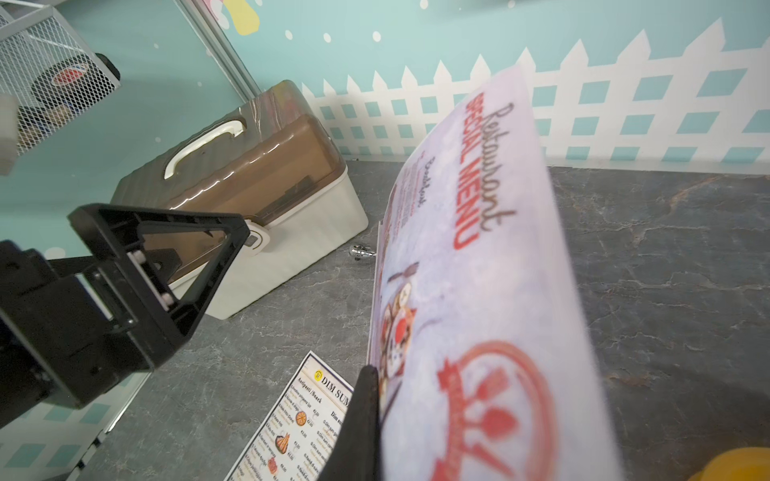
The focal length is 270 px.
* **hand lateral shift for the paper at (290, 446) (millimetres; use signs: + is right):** -112
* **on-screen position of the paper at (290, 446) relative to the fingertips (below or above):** below
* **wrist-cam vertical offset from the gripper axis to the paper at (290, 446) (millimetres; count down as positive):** 285
